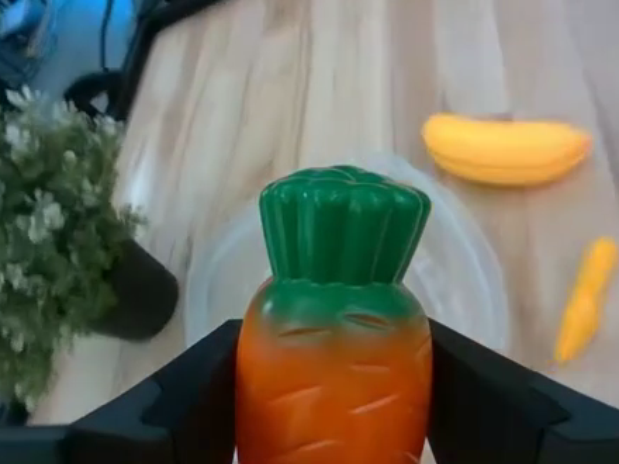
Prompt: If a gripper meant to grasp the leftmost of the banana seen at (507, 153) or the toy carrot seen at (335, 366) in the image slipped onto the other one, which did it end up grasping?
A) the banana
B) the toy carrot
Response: A)

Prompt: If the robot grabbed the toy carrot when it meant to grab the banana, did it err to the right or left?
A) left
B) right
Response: A)

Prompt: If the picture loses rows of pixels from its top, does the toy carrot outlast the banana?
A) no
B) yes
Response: B)

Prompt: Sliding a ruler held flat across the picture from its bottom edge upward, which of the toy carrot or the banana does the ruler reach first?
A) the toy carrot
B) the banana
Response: A)

